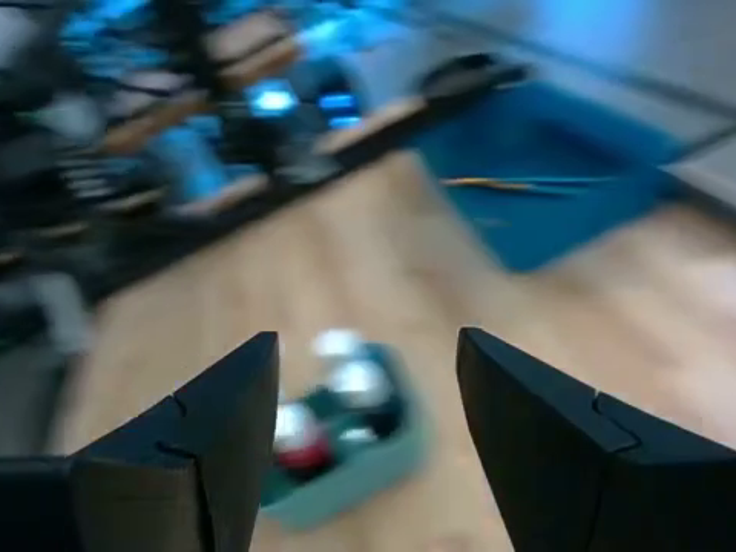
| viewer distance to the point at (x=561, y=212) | 46 centimeters |
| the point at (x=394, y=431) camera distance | 38 centimeters |
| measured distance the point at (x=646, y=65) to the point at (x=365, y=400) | 262 centimeters |
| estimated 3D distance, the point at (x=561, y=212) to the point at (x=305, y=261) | 33 centimeters |
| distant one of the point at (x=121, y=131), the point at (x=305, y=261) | the point at (x=121, y=131) |
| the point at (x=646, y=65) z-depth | 237 centimeters |
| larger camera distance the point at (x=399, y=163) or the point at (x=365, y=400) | the point at (x=399, y=163) |
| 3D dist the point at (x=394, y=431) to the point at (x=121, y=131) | 166 centimeters |
